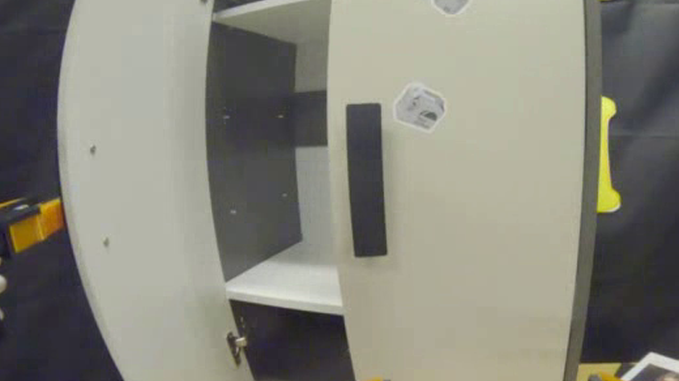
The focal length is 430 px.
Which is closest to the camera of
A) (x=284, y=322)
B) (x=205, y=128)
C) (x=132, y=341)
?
(x=132, y=341)

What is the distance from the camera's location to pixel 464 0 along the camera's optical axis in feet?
0.99

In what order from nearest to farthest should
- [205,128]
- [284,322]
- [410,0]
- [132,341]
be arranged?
[410,0] < [132,341] < [205,128] < [284,322]

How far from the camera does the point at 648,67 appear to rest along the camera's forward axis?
2.088 ft

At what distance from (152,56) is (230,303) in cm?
38.1

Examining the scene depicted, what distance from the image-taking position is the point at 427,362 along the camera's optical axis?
0.36 m

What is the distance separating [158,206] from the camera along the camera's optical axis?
46.3 centimetres

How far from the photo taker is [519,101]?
0.31 metres

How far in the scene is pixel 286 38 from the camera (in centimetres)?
64.2

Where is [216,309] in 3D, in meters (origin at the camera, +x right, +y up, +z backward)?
(-0.181, -0.177, -0.543)

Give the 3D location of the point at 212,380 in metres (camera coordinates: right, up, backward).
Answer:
(-0.199, -0.284, -0.512)

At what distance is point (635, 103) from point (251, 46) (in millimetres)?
717

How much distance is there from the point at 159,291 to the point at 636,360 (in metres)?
1.01

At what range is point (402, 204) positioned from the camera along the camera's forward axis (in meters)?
0.34

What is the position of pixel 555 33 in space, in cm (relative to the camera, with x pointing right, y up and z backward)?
(17.0, 15.8, -29.7)

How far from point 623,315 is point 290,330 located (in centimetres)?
71.7

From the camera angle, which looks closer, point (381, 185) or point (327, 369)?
point (381, 185)

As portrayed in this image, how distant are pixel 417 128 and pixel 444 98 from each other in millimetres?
35

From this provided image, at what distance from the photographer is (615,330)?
0.74 meters

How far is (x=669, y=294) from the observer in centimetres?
67.6

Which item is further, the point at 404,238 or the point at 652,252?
the point at 652,252

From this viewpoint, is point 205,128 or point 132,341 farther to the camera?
point 205,128

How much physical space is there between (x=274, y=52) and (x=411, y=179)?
427 mm
